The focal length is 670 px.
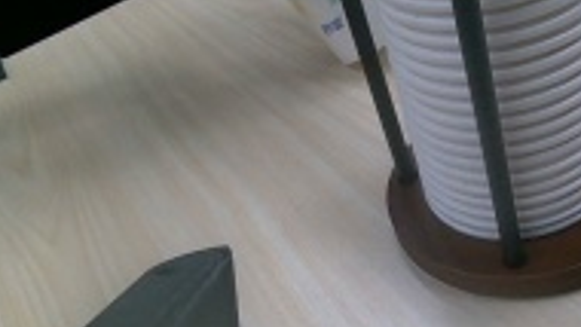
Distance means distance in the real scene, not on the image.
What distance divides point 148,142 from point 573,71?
248 millimetres

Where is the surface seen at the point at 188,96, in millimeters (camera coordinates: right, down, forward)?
(-55, -37, 402)

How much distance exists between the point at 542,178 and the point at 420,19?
64 mm

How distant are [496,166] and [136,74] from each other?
304mm

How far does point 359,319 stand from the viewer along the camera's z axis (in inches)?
9.15

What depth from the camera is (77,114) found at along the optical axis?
16.86 inches

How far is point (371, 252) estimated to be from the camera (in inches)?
10.05

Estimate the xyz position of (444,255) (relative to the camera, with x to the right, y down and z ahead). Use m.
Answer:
(0.054, 0.032, 0.224)

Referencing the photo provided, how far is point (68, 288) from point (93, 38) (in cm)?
25.2

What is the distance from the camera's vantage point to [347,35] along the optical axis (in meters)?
0.34

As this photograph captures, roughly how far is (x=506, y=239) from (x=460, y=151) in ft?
0.10

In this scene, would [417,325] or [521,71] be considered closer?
[521,71]

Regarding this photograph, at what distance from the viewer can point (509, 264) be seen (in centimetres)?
20.9

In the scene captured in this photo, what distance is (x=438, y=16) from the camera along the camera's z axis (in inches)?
7.00

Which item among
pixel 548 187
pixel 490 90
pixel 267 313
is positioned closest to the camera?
pixel 490 90

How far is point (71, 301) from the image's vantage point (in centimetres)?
29.7

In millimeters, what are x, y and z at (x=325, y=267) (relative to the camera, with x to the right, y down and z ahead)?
(14, 40, 259)

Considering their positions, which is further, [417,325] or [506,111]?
[417,325]

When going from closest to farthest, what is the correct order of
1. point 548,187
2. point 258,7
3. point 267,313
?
point 548,187 → point 267,313 → point 258,7

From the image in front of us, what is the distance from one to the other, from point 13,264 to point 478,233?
0.22 metres

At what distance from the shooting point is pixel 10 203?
1.233 ft

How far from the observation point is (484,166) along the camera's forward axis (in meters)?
0.20

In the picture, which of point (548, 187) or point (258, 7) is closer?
point (548, 187)
